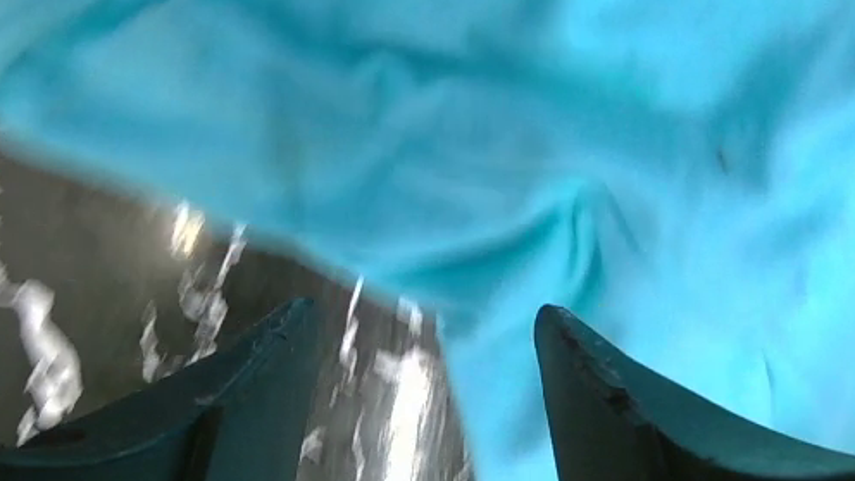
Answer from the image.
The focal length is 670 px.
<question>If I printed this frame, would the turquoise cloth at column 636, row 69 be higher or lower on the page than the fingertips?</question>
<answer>higher</answer>
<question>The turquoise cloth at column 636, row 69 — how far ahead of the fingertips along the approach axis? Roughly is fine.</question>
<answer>2 in</answer>
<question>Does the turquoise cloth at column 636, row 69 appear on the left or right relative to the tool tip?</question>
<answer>right</answer>
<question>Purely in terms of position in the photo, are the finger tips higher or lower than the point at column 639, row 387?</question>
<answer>higher</answer>
